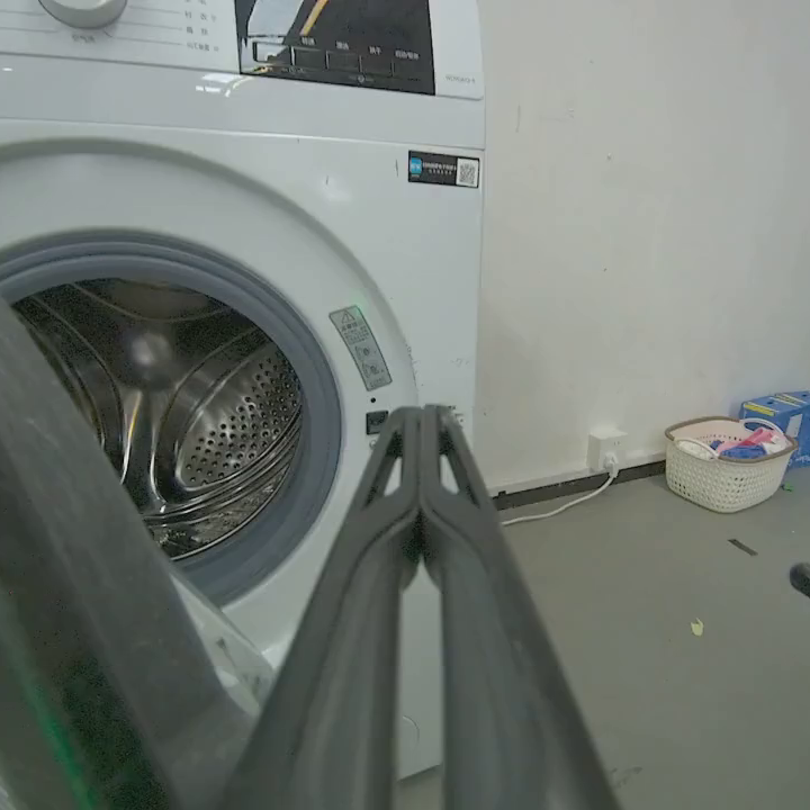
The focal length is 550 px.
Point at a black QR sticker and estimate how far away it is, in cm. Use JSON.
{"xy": [443, 169], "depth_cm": 44.9}
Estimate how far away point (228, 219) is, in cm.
41.1
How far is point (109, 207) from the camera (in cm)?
37.9
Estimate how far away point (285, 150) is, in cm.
40.0
